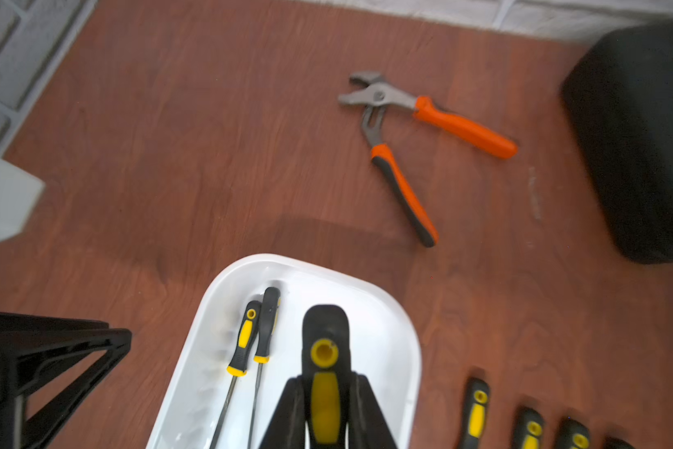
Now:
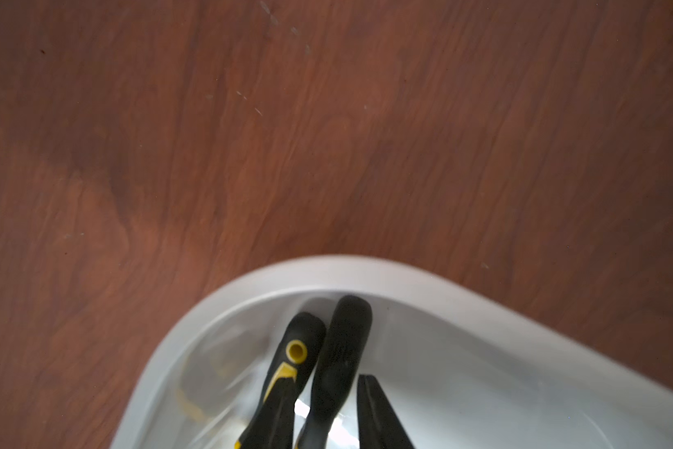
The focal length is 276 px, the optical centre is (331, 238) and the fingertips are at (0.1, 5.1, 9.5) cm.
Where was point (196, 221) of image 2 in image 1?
[201, 274]
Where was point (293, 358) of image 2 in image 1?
[250, 317]
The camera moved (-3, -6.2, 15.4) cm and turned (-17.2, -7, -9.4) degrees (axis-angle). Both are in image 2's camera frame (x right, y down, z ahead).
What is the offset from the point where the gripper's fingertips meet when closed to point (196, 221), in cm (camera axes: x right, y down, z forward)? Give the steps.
Match in image 1: (201, 274)
Lens distortion: small, but non-square pixels can throw off triangulation
Depth by eye ≈ 12.4 cm
Right of the camera = (x − centre x) × depth ÷ focal length = (196 − 331) × 12.4 ÷ 276 = -6.1 cm
Down from the camera = (y − centre y) × depth ÷ focal length = (221 − 238) × 12.4 ÷ 276 = -0.8 cm
Offset = (right, down, depth) − fingertips = (-6.1, -0.8, 12.4) − (0.1, 5.1, 9.5) = (-6.2, -5.9, 2.9) cm
Between the fingers? no
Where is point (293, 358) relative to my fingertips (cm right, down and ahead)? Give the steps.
Match in image 1: (250, 317)
Lens distortion: small
With the camera's turn undone = (250, 317) rotated by (17.2, 7, 9.4) degrees = (283, 221)
Shift in y = 221 − 358 = -137 px
Pixels from centre = 221 − 238 = -17 px
Depth = (focal length × move down − pixels from centre × move ahead) ÷ shift = (276 × (-6.2) − (-17) × 15.4) ÷ (-137) = (-1711.2 − (-261.8)) ÷ (-137) = -1449.4 ÷ (-137) = 10.6 cm
Right of the camera ≈ -1.4 cm
Down from the camera ≈ 4.3 cm
Offset = (right, down, depth) − fingertips = (-1.4, 4.3, 10.6) − (0.1, 5.1, 9.5) = (-1.5, -0.8, 1.1) cm
Between the fingers? maybe
